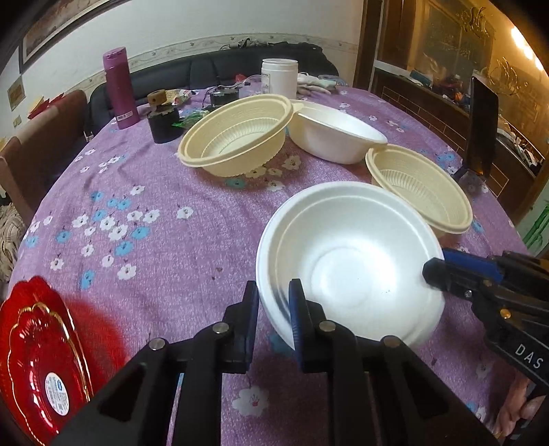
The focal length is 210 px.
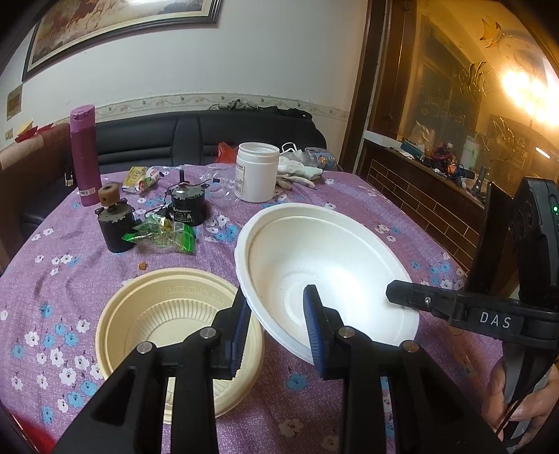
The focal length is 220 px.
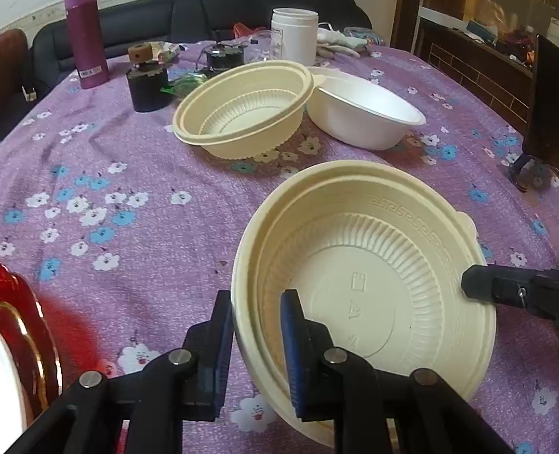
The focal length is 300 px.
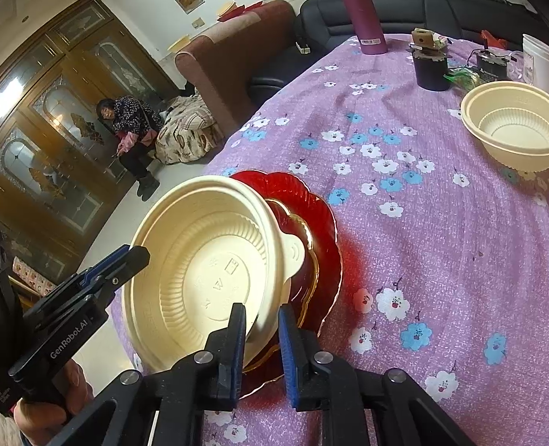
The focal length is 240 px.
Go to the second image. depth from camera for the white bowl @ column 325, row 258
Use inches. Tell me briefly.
Depth: 7.4 in.

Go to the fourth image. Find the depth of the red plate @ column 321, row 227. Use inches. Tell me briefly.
Close to 6.9 in.

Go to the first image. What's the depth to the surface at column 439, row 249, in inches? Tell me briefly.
Estimated at 4.6 in.

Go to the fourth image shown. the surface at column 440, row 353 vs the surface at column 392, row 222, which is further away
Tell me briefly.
The surface at column 392, row 222.

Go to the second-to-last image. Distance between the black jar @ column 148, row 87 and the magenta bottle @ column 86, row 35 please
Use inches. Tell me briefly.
My estimate is 9.4 in.

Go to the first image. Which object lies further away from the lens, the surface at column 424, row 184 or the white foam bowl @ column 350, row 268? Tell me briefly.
It would be the surface at column 424, row 184.

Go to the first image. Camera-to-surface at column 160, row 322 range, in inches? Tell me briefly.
Estimated at 5.3 in.

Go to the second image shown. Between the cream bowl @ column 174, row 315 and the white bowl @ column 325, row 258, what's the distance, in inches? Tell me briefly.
Around 6.5 in, point to point.

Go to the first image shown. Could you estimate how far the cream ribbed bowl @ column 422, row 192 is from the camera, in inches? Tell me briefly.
Roughly 9.4 in.

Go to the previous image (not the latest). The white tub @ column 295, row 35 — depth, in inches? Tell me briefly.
Around 17.2 in.

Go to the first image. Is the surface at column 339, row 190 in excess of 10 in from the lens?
No

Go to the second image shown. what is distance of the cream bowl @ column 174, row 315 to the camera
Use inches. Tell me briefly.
It's about 7.8 in away.

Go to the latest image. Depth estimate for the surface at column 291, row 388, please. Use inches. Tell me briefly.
Maybe 2.6 in.

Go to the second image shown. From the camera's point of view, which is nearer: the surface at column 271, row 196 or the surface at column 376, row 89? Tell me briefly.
The surface at column 271, row 196 is the nearer one.

